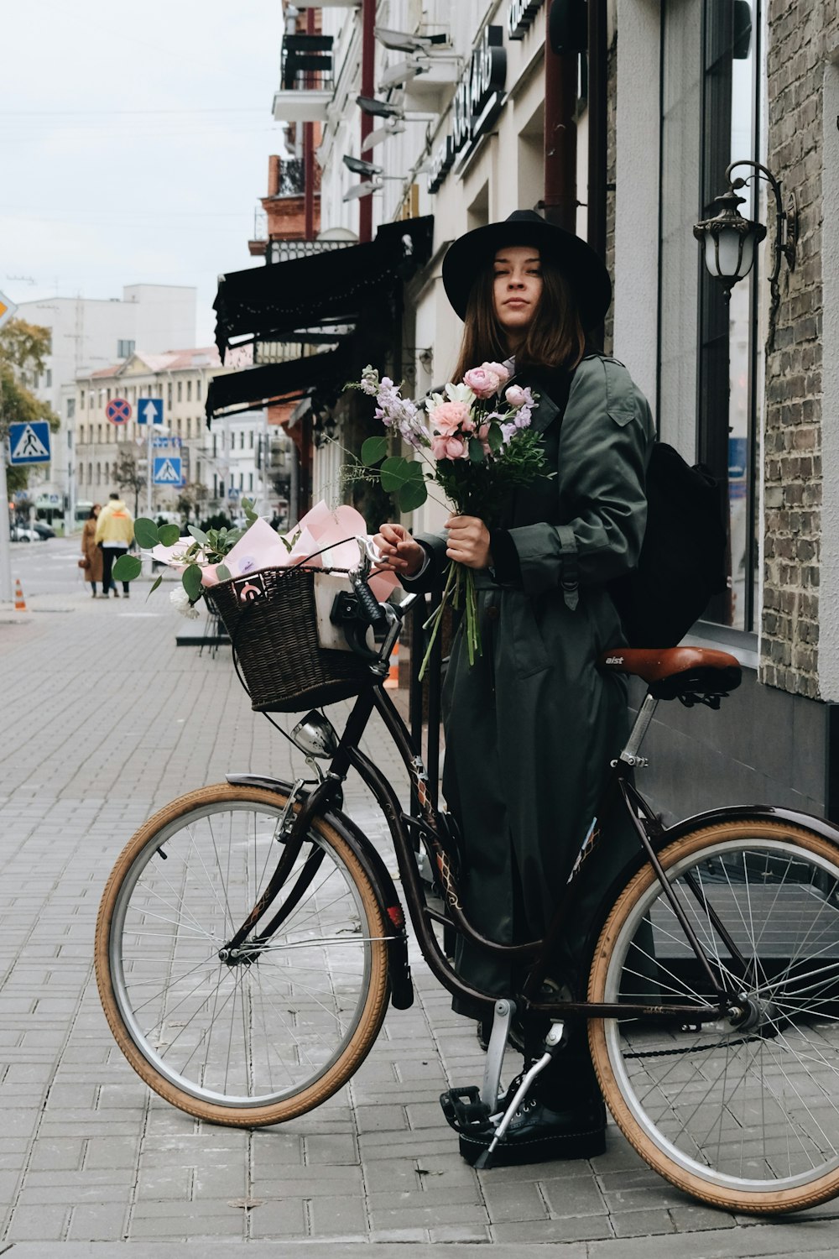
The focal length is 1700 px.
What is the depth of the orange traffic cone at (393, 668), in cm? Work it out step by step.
Edge pixels: (396, 642), (395, 690)
Real size ~ 38.2 cm
Apparent size = sqrt((396 - 395)**2 + (690 - 642)**2) = 48 px
Distance = focal length * real size / apparent size = 1700 * 38.2 / 48 = 1352.9 cm
